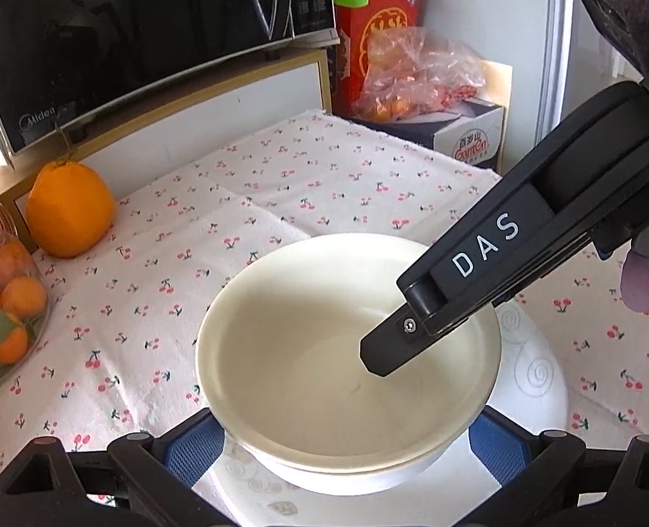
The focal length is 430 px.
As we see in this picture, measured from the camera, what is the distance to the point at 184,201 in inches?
17.34

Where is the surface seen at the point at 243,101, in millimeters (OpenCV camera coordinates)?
(-113, -225, 554)

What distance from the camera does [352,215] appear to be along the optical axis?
382 millimetres

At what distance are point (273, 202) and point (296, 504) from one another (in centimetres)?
29.8

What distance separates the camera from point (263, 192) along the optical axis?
1.411 ft

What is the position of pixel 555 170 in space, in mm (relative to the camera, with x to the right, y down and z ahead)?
(47, -20, 77)

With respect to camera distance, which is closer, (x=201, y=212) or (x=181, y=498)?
(x=181, y=498)

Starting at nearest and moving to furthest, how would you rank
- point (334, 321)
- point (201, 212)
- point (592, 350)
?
point (334, 321) → point (592, 350) → point (201, 212)

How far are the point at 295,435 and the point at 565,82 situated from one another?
2.741 feet

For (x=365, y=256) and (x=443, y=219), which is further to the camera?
(x=443, y=219)

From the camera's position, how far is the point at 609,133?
6.9cm

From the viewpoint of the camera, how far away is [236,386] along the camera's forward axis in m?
0.15

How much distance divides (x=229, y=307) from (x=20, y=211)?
1.302ft

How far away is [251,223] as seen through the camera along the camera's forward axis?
0.39m

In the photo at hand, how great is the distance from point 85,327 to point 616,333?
400mm

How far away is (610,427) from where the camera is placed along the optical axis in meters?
0.19

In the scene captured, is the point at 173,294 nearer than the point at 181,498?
No

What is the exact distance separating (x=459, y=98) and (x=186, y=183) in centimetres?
55.8

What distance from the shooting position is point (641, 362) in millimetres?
222

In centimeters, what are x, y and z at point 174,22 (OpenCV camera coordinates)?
(-16.8, -27.3, 40.2)

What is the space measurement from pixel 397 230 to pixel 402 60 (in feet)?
1.72

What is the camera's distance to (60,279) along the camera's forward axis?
1.165ft

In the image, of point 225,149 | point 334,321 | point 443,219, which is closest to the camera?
point 334,321
